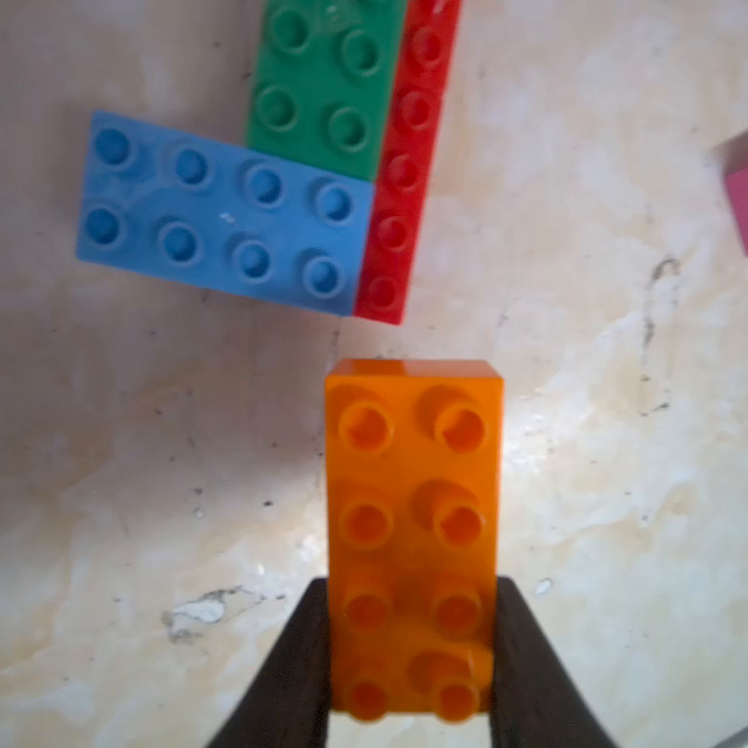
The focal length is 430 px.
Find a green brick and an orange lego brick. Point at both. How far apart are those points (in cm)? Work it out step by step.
Green brick: at (331, 26), depth ≈ 9.8 cm
Orange lego brick: at (412, 416), depth ≈ 7.4 cm
Difference across the image ≈ 8.2 cm
Depth difference = 9.8 - 7.4 = 2.4 cm
Straight-line distance = √(difference across the image² + depth difference²) = √(8.2² + 2.4²) = 8.5 cm
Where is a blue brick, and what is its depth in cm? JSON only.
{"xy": [203, 213], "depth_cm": 9.9}
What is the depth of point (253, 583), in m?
0.15
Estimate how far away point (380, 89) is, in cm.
10.2
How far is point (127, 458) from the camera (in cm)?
13.9
